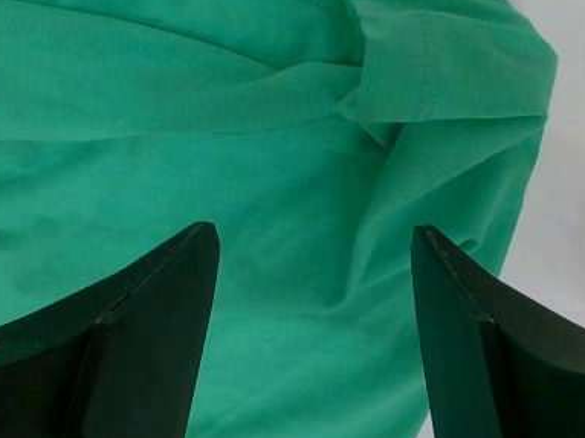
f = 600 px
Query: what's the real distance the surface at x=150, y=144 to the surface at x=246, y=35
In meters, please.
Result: 0.048
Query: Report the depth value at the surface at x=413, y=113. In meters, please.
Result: 0.158
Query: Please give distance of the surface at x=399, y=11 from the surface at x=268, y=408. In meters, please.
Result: 0.166
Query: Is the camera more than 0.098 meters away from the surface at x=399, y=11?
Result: Yes.
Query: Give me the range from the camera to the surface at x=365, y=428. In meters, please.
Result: 0.262
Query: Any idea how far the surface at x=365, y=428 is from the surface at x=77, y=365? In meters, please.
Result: 0.207
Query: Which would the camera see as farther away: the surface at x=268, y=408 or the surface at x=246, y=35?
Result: surface at x=268, y=408
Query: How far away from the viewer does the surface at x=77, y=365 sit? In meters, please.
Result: 0.076
